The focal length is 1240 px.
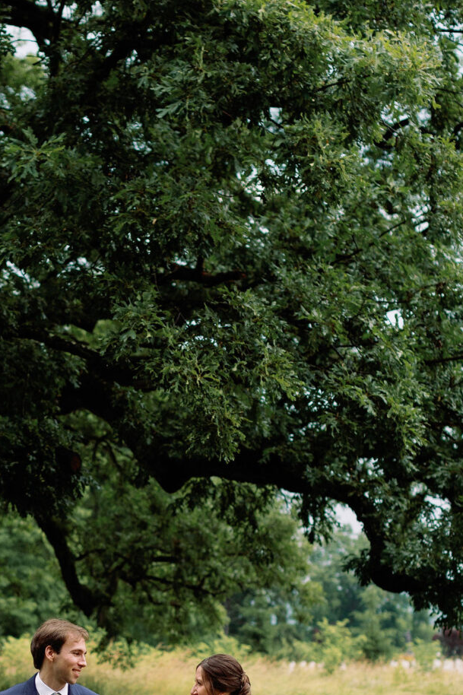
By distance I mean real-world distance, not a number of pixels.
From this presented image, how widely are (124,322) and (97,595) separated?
12525 mm

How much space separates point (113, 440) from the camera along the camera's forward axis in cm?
1970

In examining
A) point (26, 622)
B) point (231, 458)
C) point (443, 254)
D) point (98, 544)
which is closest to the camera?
point (231, 458)

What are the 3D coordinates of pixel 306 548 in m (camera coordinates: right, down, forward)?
(1.45, 3.85, 23.76)

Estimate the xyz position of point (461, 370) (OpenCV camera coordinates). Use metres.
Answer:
(1.94, 0.21, 10.77)

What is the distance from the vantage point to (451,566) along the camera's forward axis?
1109 cm

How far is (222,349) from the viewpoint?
9562 mm

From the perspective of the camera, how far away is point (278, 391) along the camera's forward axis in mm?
9685

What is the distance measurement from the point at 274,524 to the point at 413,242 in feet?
40.6

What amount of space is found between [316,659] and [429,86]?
172ft

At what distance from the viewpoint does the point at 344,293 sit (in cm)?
1048

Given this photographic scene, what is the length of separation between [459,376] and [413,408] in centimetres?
125

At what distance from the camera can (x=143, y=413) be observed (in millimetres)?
11619

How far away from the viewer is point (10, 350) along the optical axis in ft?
37.3

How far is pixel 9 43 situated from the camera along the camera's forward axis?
1158cm

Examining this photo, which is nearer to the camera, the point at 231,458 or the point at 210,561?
the point at 231,458

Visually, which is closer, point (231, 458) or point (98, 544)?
point (231, 458)

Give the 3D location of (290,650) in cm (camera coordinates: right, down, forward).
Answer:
(298, 1512, 6137)

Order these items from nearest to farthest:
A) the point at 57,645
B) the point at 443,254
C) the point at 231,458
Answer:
the point at 57,645, the point at 231,458, the point at 443,254

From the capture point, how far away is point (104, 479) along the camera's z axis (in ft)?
66.3

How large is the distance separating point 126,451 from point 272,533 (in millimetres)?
3192

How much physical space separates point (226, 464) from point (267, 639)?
50.7 meters

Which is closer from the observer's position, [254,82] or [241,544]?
[254,82]
